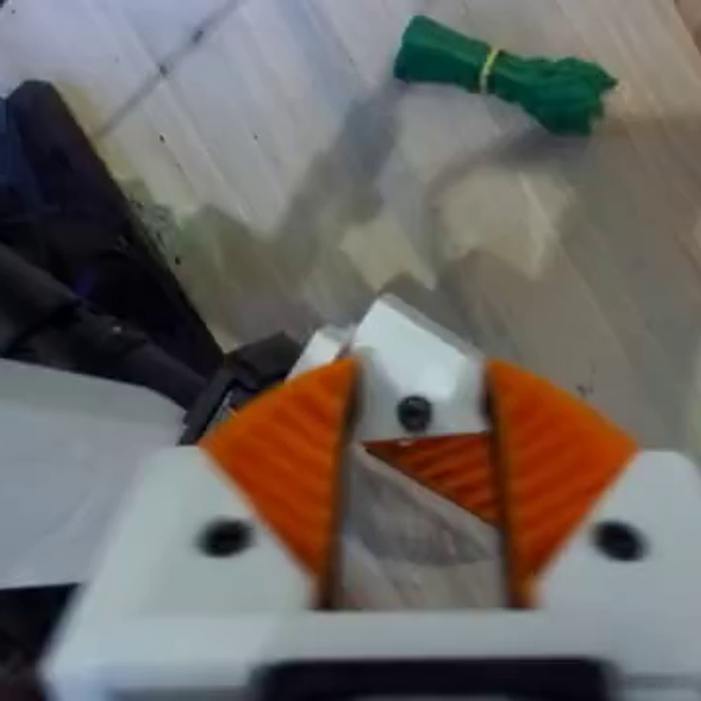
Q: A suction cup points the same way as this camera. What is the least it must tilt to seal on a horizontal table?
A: around 24°
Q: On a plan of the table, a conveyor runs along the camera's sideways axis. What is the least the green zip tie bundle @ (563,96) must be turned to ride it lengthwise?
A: around 17°
